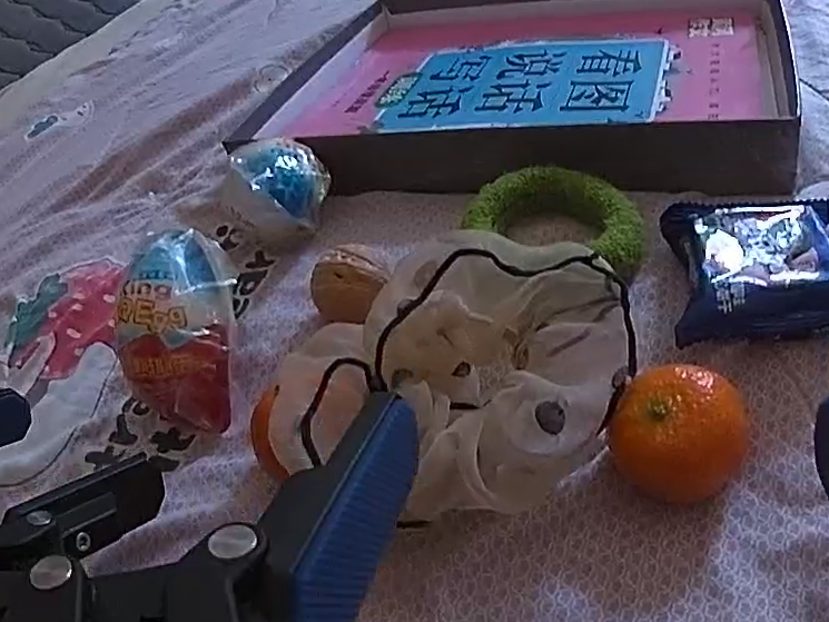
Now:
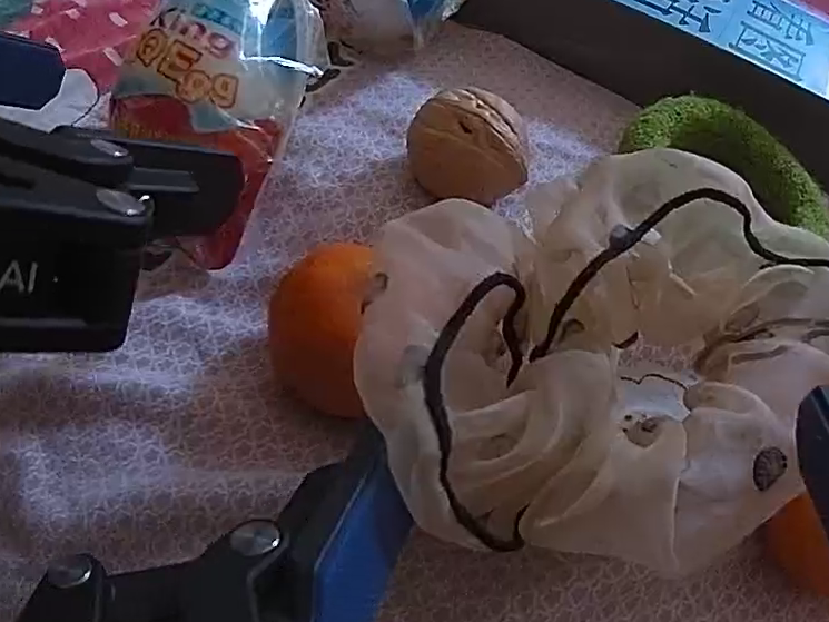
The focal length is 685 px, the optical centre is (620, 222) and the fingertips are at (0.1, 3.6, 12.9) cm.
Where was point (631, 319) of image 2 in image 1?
[452, 354]
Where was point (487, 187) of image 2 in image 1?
[363, 306]
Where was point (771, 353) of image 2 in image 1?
[577, 339]
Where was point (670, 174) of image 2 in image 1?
[443, 250]
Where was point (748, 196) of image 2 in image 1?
[497, 242]
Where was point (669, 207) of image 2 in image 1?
[439, 273]
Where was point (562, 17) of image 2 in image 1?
[411, 158]
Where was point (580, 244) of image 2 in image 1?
[381, 323]
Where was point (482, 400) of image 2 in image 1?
[362, 433]
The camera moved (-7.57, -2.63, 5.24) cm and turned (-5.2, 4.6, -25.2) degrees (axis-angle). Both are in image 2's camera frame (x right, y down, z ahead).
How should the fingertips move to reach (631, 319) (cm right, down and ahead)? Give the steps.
In image 1: (452, 354)
Lens distortion: small
Corrected for the turn = (452, 354) rotated by (5.2, -4.6, 25.2) degrees = (368, 198)
Disparity in x = 368 − 631 = -263 px
Pixels from centre = 368 − 620 = -252 px
Depth = (focal length × move right − pixels from centre × move ahead) ÷ disparity = (685 × (-7.57) − (-252) × 5.24) ÷ (-263) = (-5185.45 − (-1320.48)) ÷ (-263) = -3864.97 ÷ (-263) = 14.7 cm
Right of the camera = (x − centre x) × depth ÷ focal length = (631 − 620) × 14.7 ÷ 685 = 0.2 cm
Down from the camera = (y − centre y) × depth ÷ focal length = (319 − 222) × 14.7 ÷ 685 = 2.1 cm
Offset = (right, down, depth) − fingertips = (0.2, 2.1, 14.7) − (0.1, 3.6, 12.9) = (0.1, -1.5, 1.8) cm
Would the fingertips close on that exact spot? no
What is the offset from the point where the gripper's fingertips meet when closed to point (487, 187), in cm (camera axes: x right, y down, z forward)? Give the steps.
In image 1: (363, 306)
Lens distortion: too large to triangulate
Depth ≈ 18.0 cm
Right of the camera = (x − centre x) × depth ÷ focal length = (487 − 620) × 18.0 ÷ 685 = -3.5 cm
Down from the camera = (y − centre y) × depth ÷ focal length = (187 − 222) × 18.0 ÷ 685 = -0.9 cm
Offset = (right, down, depth) − fingertips = (-3.5, -0.9, 18.0) − (0.1, 3.6, 12.9) = (-3.6, -4.5, 5.1) cm
Would the fingertips close on that exact spot? no
